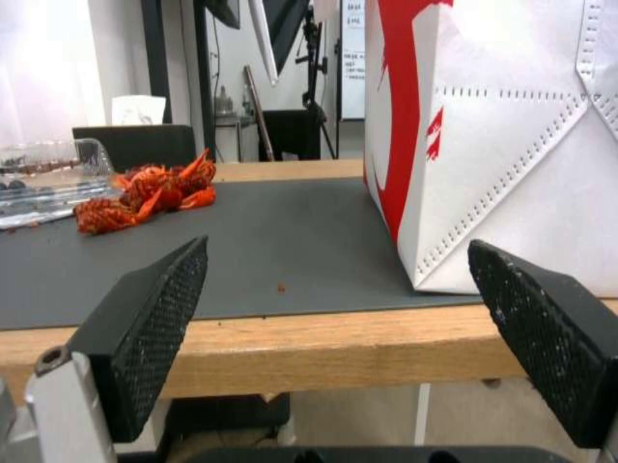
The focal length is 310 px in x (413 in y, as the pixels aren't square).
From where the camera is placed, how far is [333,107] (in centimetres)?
258.4

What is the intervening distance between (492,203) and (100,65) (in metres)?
0.905

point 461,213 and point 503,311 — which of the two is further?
point 461,213

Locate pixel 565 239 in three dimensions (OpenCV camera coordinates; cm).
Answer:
(14.9, 0.3, 18.2)

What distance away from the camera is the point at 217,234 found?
0.326 m

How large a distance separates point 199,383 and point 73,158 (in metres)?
0.510

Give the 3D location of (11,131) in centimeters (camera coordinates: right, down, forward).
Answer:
(-76.0, -19.1, 78.2)

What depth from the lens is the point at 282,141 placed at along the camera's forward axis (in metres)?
2.765

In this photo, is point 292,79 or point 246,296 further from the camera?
point 292,79

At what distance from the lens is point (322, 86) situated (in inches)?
100.00

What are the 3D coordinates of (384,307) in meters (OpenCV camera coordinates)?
(0.046, 0.036, 0.198)

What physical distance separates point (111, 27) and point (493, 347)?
0.982 m

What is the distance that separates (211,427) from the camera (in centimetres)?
114.6

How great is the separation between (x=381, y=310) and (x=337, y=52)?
2495 mm

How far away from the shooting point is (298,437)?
1.138 meters

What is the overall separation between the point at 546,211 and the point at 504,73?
6.5 cm

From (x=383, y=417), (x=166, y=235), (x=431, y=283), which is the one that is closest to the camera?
(x=431, y=283)

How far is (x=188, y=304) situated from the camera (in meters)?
0.103

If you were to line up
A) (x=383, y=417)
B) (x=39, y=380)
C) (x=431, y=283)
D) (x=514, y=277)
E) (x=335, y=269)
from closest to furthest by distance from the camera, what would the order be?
(x=39, y=380) → (x=514, y=277) → (x=431, y=283) → (x=335, y=269) → (x=383, y=417)

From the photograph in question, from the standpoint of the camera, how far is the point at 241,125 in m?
1.962

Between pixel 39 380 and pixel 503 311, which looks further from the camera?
pixel 503 311

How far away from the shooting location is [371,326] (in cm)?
18.3
